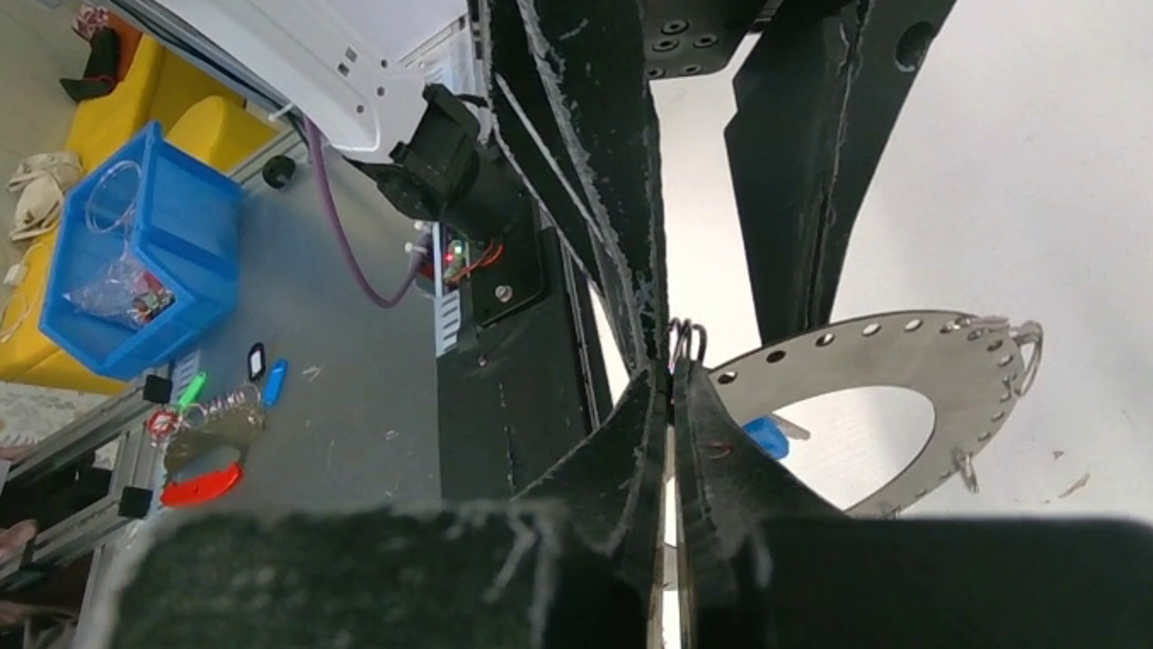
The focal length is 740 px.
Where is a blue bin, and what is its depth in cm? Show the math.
Position in the image: (179, 222)
Opposite edges: (71, 353), (215, 171)
Apparent size = sqrt((215 - 71)^2 + (353 - 171)^2) = 232 px
True size ≈ 24.2 cm
Distance from the camera = focal length * true size / apparent size = 740 * 24.2 / 232 = 77.2 cm
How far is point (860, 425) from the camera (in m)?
0.409
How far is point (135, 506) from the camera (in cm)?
71.6
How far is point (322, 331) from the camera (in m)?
0.693
